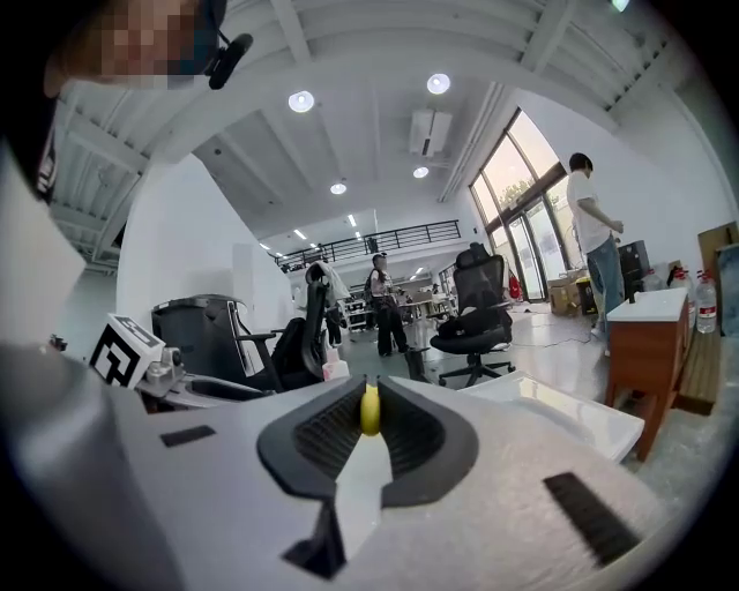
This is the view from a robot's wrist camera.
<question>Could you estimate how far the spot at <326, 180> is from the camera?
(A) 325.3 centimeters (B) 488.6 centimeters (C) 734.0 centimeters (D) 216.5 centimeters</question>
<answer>B</answer>
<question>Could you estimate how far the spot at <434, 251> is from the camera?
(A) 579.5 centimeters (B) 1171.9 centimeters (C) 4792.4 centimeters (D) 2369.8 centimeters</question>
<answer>A</answer>
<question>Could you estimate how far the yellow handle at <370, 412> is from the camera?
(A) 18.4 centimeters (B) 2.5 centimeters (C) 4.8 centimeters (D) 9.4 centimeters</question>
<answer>D</answer>
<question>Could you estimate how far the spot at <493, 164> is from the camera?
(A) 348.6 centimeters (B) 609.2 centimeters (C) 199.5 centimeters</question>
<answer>A</answer>
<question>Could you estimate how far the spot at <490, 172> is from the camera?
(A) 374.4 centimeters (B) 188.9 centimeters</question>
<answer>A</answer>
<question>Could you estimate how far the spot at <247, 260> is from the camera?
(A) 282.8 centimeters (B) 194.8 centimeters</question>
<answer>B</answer>
